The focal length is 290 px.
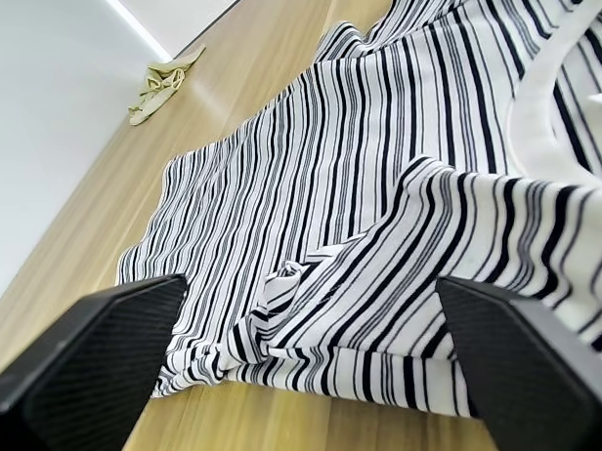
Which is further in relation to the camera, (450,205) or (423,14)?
(423,14)

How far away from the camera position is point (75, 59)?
2.439 feet

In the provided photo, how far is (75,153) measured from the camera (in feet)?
2.393

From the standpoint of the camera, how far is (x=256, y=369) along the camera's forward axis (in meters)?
0.155

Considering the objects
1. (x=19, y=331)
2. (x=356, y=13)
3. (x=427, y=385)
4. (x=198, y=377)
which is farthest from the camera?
(x=19, y=331)

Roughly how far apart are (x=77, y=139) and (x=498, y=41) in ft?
2.817

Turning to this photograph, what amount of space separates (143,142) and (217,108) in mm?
228

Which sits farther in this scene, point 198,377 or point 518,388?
point 198,377

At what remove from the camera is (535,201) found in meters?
0.114

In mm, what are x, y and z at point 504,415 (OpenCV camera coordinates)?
(44, 41, 60)

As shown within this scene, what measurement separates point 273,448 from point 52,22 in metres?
0.977

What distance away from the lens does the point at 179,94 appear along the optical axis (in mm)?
615

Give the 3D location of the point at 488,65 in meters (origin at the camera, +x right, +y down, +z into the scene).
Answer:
(0.111, -0.094, 0.182)

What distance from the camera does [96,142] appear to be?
76.7cm

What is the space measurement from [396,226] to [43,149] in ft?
2.726

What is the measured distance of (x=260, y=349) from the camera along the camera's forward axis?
0.513ft

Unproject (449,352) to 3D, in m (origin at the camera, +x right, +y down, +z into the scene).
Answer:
(0.056, 0.049, 0.109)

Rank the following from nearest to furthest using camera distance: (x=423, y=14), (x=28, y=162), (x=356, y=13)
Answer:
(x=423, y=14)
(x=356, y=13)
(x=28, y=162)

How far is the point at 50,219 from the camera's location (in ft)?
2.222

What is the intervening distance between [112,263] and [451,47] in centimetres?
40.0

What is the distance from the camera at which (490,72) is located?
178mm

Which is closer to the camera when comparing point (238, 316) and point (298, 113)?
point (238, 316)

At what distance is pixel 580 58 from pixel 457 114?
5.8 centimetres
